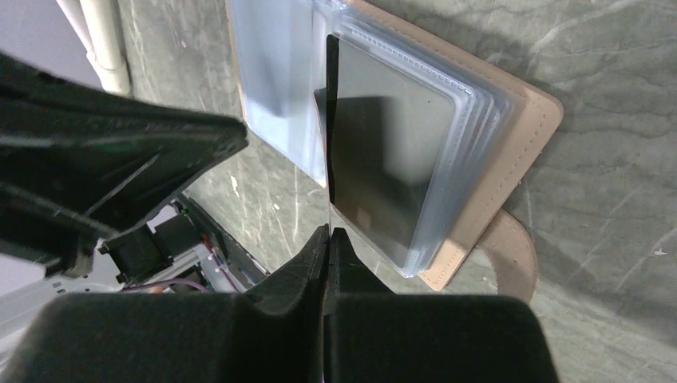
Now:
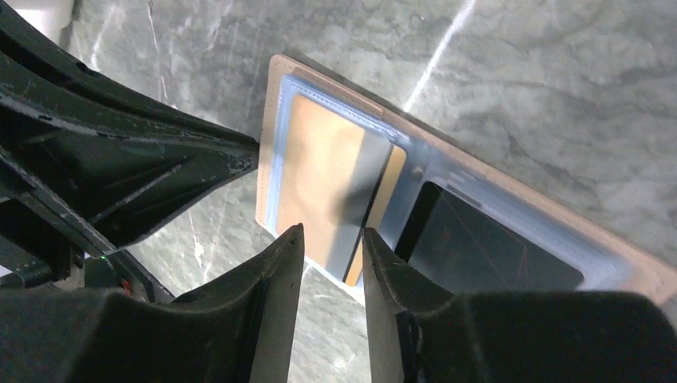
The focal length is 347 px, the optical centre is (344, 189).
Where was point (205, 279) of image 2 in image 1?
[246, 212]
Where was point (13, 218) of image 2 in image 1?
moved
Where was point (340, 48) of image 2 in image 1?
out of view
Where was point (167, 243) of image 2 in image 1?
[217, 186]
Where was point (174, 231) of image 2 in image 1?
[217, 172]
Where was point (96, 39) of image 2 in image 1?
[130, 4]
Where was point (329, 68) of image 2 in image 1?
out of view
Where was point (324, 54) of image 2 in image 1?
out of view
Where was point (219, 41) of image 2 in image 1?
out of view
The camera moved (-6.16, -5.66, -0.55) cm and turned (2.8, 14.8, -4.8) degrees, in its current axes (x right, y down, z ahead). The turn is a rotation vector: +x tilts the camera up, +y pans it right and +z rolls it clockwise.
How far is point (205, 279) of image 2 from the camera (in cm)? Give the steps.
In image 1: (246, 212)
Lens distortion: small
With the camera's turn undone = (246, 212) rotated by (-2.8, -14.8, 4.8) degrees = (136, 220)
Shift in x = 136 - 205 = -69 px
Pixels from centre = 136 - 344 = -208 px
Depth = (focal length * move right - pixels from centre * move ahead) / shift = (347 * (-6.16) - (-208) * (-0.55)) / (-69) = (-2137.52 - 114.4) / (-69) = -2251.92 / (-69) = 32.6 cm
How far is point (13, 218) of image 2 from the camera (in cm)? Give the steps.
In image 1: it moved, so can't triangulate
Estimated depth ~ 12.1 cm
